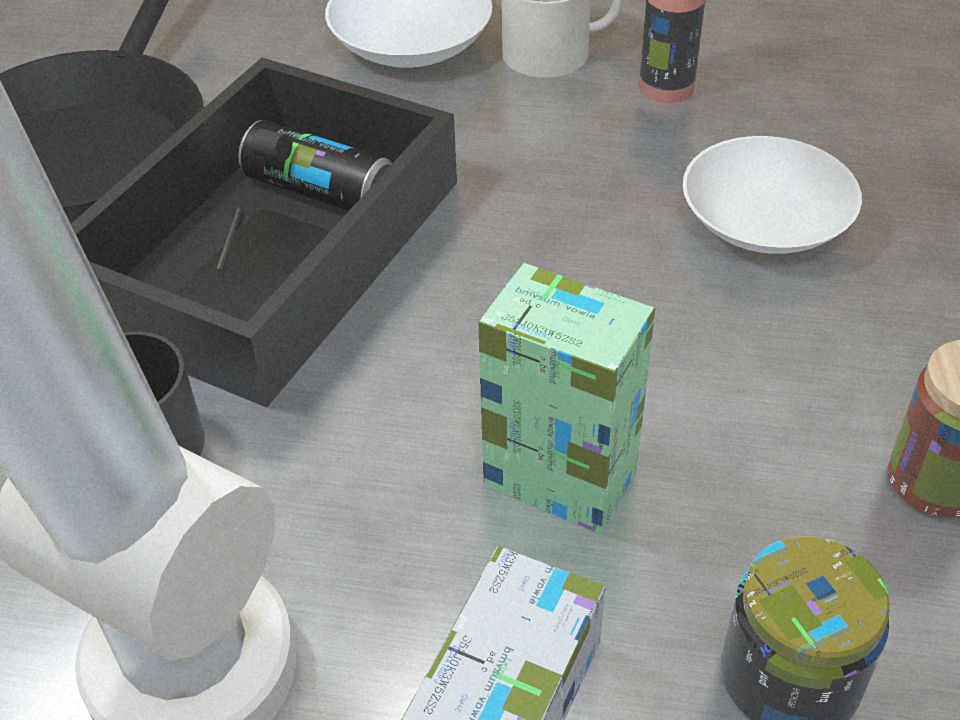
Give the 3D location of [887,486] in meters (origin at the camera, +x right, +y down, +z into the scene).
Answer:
(0.286, 0.089, 0.851)

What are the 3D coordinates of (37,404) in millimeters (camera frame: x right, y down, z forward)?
(-183, 18, 501)

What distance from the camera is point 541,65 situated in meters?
1.20

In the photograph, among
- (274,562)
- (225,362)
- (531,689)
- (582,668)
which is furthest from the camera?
(225,362)

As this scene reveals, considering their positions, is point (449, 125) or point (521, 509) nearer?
point (521, 509)

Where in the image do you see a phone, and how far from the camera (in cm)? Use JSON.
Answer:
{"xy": [253, 264], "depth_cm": 100.8}

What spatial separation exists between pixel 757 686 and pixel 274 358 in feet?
1.37

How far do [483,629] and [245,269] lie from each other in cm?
42.6

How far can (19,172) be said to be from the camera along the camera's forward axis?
44.0 centimetres

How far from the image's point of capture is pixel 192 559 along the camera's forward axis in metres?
0.61

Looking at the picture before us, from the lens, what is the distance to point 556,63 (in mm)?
1194

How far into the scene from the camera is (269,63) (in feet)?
3.60

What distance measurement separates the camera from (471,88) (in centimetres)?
119.4

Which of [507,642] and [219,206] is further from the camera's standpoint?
[219,206]

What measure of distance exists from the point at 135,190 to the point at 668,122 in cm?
49.4

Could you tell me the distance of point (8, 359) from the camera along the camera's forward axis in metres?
0.48

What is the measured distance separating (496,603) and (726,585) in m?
0.17

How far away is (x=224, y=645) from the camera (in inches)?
27.83
